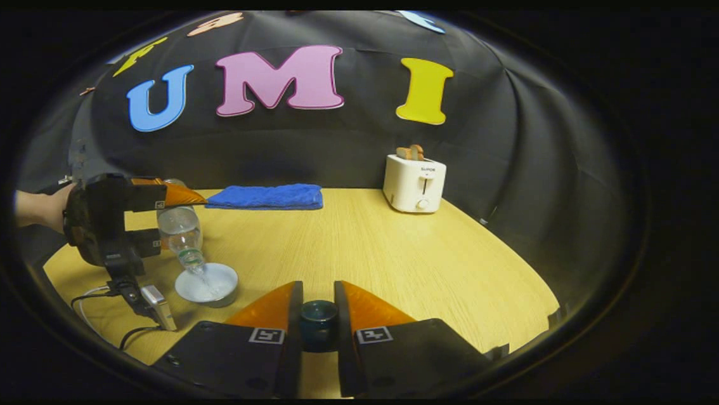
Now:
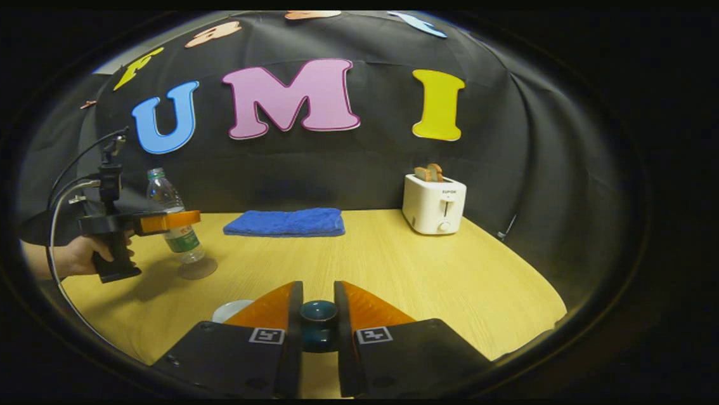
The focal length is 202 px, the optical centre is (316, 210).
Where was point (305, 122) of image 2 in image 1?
[291, 101]
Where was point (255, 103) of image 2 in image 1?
[244, 83]
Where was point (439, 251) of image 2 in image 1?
[417, 229]
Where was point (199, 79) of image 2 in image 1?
[194, 63]
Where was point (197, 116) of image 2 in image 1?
[188, 96]
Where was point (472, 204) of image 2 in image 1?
[454, 187]
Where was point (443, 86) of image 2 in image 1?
[430, 74]
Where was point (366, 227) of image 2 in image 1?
[344, 202]
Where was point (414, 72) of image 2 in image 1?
[403, 59]
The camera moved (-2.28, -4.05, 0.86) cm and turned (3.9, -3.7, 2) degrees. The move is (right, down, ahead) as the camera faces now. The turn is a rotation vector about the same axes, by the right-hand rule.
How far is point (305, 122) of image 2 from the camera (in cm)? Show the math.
Same point in image 1: (291, 101)
Lens distortion: too large to triangulate
Depth ≈ 54.4 cm
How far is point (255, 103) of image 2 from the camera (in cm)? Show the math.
Same point in image 1: (244, 83)
Lens distortion: too large to triangulate
Depth ≈ 51.5 cm
